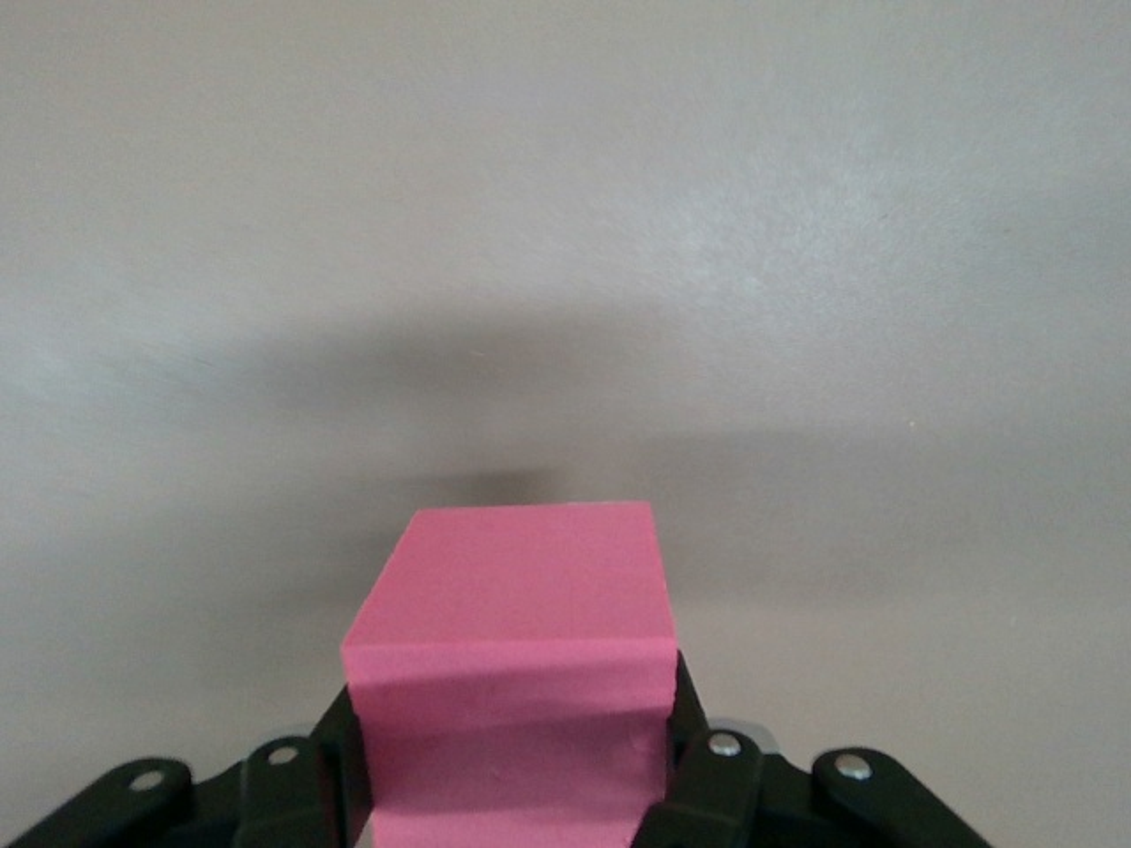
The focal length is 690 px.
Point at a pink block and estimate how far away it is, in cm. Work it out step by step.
Location: (508, 649)
Edges: (347, 675), (674, 675)
Apparent span = 674 - 347 = 327 px
Physical span ~ 5.8 cm
Depth = focal length * physical span / apparent span = 690 * 5.8 / 327 = 12.2 cm
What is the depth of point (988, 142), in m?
0.223
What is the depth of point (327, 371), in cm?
25.1
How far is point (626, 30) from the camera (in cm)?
22.2
